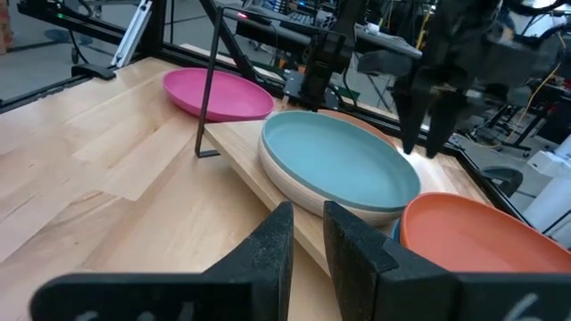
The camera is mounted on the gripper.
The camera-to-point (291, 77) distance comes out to 28 inches.
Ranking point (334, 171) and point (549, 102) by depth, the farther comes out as point (549, 102).
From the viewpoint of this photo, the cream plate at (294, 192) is 11 inches away.
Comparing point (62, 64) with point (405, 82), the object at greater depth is point (62, 64).
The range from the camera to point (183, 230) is 11 inches.
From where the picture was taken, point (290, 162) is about 12 inches away.
